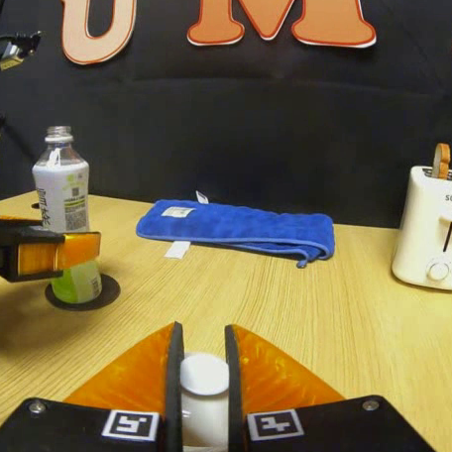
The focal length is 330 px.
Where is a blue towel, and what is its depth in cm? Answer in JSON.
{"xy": [287, 234], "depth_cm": 52.8}
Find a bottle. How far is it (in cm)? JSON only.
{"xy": [62, 168], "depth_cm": 26.5}
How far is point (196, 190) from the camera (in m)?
0.715
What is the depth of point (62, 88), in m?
0.742
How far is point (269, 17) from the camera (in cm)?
49.2
